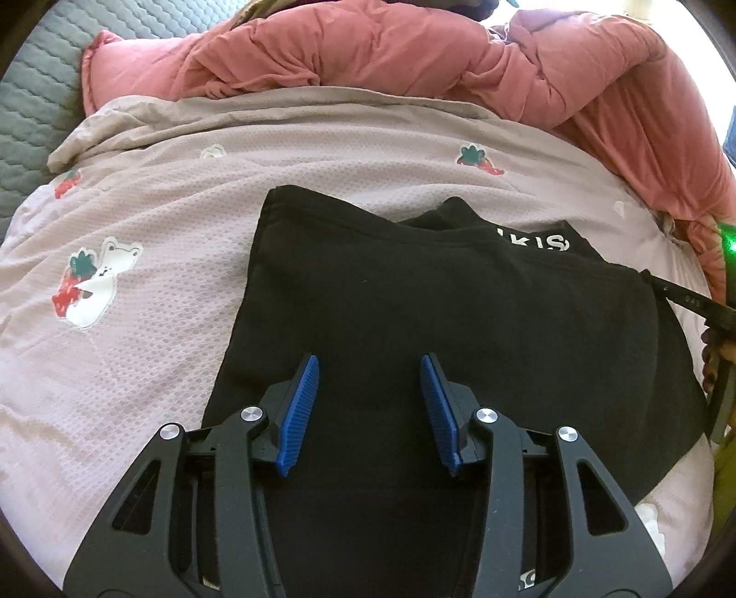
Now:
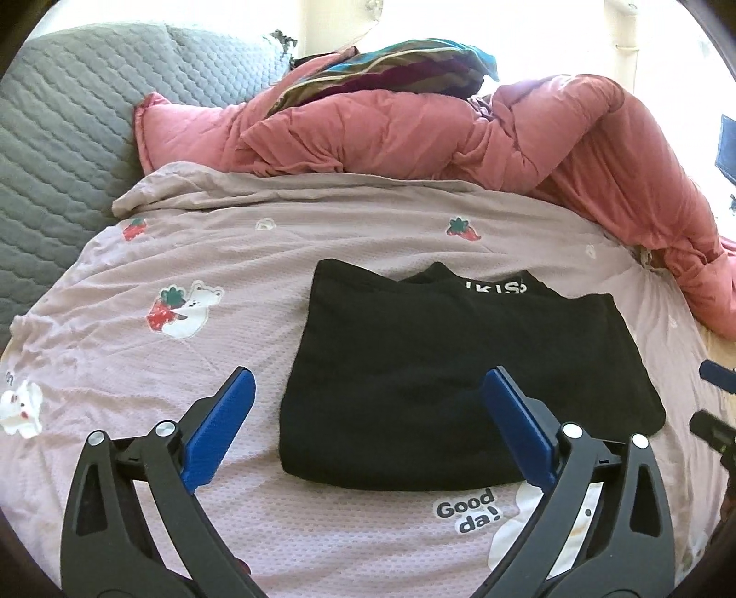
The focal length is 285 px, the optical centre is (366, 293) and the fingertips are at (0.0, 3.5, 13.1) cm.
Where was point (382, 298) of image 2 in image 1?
[370, 253]
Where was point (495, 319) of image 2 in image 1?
[547, 290]
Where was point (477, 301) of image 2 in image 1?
[521, 261]
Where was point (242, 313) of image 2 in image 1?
[157, 283]
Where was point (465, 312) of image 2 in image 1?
[507, 277]
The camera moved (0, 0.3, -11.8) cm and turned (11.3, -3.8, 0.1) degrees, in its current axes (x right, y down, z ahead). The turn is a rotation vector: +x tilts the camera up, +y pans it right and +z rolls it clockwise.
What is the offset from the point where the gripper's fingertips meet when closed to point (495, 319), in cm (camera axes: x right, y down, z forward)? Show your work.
Match in image 1: (547, 290)
Lens distortion: too large to triangulate
Depth ≈ 28.6 cm
Right of the camera ≈ 13.9 cm
Down from the camera ≈ 2.8 cm
From the fingertips = (right, down, depth) - fingertips = (13.9, 2.8, 28.6) - (0.0, 3.5, 13.1) = (13.9, -0.7, 15.5) cm
If I closed now, would that point be between the fingertips? no
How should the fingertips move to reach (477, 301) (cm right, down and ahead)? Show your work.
Match in image 1: (521, 261)
Lens distortion: large, but it mostly cancels out here
With the camera's turn undone = (521, 261) rotated by (-11.3, 3.8, -0.1) degrees = (546, 317)
Parallax in x = 546 - 477 = 69 px
Pixels from centre = 546 - 366 = 180 px
Depth = (focal length * move right - pixels from centre * move ahead) / parallax = (285 * 0 - 180 * (-11.8)) / 69 = (0 - (-2124)) / 69 = 2124 / 69 = 30.8 cm
Right of the camera ≈ 12.6 cm
Down from the camera ≈ 0.9 cm
From the fingertips = (right, down, depth) - fingertips = (12.6, 0.9, 30.8) - (0.0, 3.5, 13.1) = (12.6, -2.6, 17.7) cm
If I closed now, would that point be between the fingertips? no
